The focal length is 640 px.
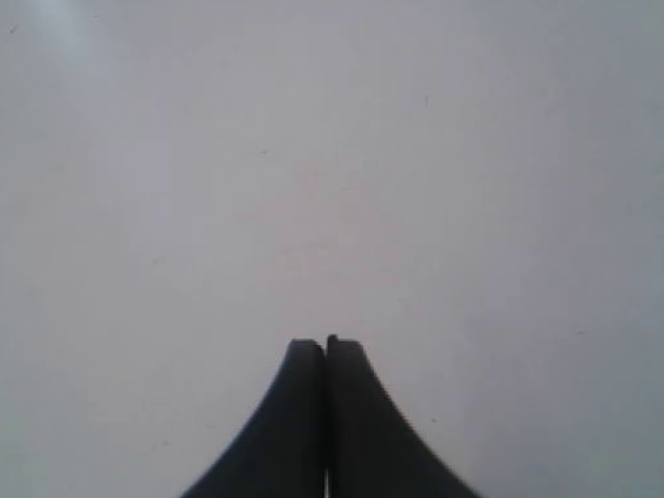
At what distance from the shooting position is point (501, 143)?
304 millimetres

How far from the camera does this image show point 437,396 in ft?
0.789

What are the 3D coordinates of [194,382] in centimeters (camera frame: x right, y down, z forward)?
(-5.4, 5.2, 25.6)

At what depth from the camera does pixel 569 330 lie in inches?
9.76

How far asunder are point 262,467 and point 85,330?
0.732ft

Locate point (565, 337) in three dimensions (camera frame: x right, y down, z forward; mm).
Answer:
(87, 33, 247)

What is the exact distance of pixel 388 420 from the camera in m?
0.089

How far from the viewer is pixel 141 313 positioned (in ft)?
0.913

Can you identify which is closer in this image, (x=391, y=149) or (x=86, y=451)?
(x=86, y=451)

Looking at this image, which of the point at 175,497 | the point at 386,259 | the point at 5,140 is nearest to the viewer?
the point at 175,497

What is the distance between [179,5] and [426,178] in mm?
223

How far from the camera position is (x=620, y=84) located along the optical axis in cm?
31.5

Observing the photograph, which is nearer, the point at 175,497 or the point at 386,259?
the point at 175,497

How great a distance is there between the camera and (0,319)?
286 millimetres

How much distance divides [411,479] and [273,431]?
0.064 feet

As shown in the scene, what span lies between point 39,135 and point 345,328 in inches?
8.49

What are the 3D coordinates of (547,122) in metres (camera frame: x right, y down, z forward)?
(0.102, -0.061, 0.308)

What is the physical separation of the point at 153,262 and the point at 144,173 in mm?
58

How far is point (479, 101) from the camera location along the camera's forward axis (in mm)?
322

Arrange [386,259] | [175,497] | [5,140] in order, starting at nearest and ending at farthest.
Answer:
[175,497] < [386,259] < [5,140]

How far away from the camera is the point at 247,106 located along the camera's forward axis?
34.5 centimetres

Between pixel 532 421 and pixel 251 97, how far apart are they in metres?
0.217

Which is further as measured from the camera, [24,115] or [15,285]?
[24,115]
